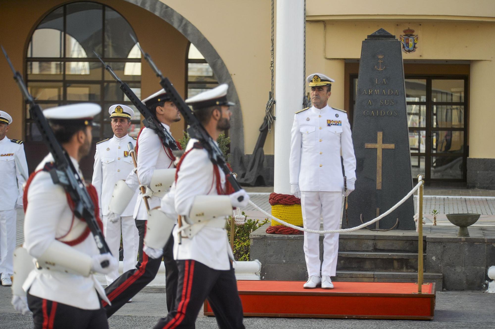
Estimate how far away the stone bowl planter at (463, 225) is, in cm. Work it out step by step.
Endpoints: (445, 215), (480, 215)
Real span ≈ 36.8 cm
Span in pixels = 480 - 445 = 35 px
Focal length ≈ 1310 px
Distance from the camera = focal length · real span / span in pixels = 1310 · 36.8 / 35 = 1377.4 cm
